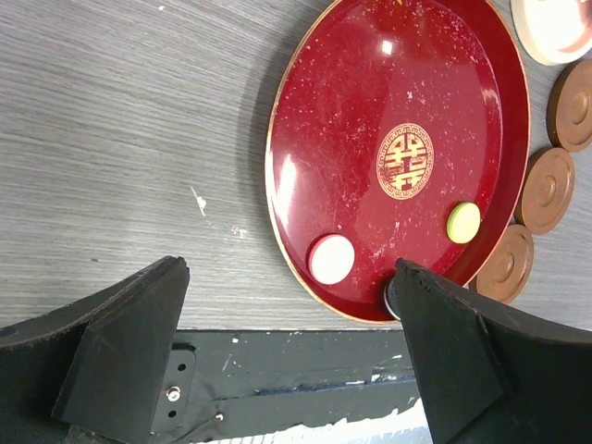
Q1. Is the gap between the fingertips and the red tray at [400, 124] smaller than 0.34 m? Answer yes or no.
A1. Yes.

